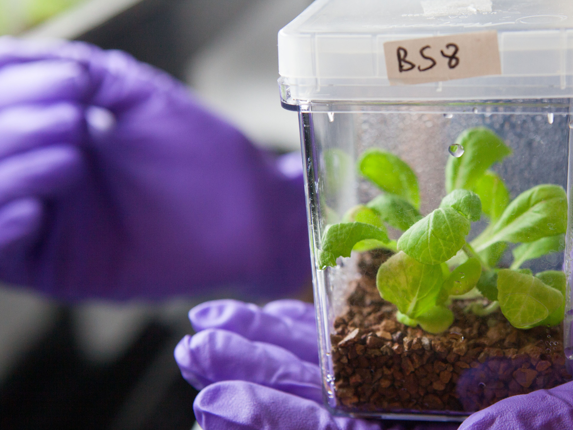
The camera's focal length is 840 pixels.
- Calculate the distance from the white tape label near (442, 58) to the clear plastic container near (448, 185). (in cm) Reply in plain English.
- The Euclidean distance from the white tape label near (442, 58) to the clear plastic container near (448, 185) measures 4.2 cm.
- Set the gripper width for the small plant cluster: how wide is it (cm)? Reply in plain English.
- Edge to edge, the small plant cluster spans 5.7 cm.
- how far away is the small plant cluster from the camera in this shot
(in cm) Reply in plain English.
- The distance from the camera to the small plant cluster comes out to 19.8 cm.
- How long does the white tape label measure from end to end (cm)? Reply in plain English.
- Judging from the image, the white tape label is about 2.6 cm long.
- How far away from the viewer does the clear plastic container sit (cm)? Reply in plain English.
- The camera sees the clear plastic container at a depth of 22.4 cm.
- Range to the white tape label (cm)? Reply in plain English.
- In this image, the depth of the white tape label is roughly 19.3 cm.
